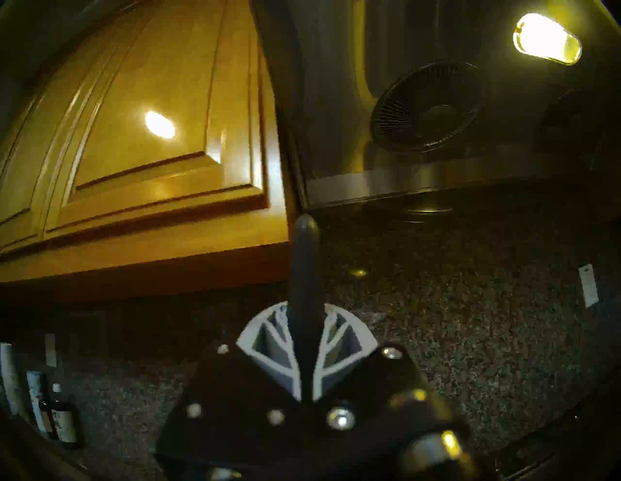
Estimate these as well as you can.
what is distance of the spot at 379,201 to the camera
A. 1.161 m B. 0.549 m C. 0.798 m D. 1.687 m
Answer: B
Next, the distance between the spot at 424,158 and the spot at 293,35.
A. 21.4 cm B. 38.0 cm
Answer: B
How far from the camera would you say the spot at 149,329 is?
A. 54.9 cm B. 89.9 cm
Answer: A
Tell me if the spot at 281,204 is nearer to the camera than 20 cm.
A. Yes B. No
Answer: B
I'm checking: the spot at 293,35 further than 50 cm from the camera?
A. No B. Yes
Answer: A
